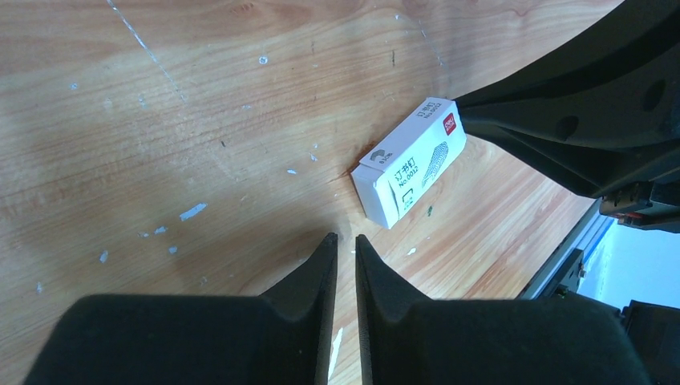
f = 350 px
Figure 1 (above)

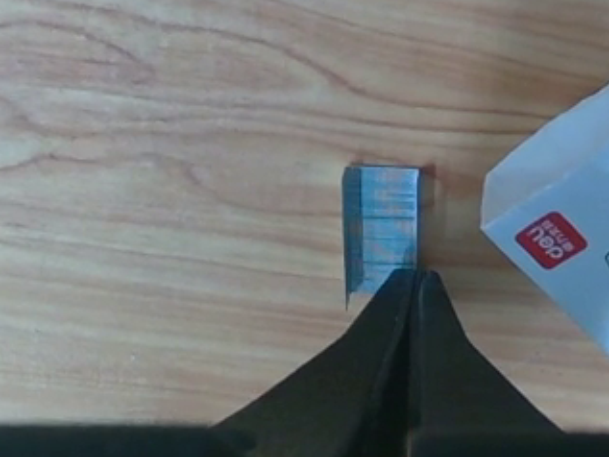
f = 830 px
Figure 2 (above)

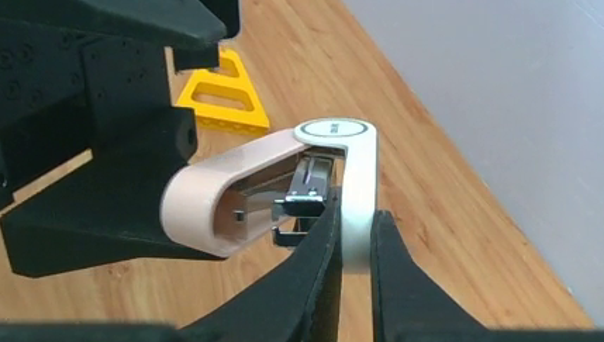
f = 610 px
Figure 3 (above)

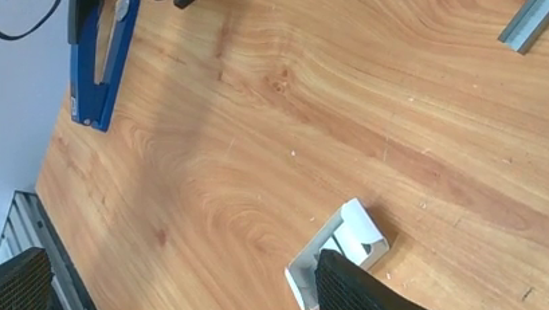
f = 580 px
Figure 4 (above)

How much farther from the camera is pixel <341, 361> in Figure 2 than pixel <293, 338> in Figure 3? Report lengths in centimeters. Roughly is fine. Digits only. 3
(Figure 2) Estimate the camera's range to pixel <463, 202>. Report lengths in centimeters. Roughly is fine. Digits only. 14
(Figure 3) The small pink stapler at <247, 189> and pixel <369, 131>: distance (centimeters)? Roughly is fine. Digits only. 4
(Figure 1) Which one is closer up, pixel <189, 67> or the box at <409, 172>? pixel <189, 67>
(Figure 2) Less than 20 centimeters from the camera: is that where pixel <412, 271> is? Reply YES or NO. YES
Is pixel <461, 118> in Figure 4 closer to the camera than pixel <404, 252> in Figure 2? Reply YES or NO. NO
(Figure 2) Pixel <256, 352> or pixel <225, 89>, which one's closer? pixel <225, 89>
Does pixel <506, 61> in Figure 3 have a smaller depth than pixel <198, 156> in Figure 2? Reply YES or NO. NO
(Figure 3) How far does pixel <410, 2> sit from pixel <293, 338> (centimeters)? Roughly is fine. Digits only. 77
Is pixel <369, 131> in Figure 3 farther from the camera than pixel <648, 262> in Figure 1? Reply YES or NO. NO
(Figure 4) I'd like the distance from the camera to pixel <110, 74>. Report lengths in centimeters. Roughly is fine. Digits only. 60
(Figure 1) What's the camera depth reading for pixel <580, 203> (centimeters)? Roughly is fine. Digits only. 42
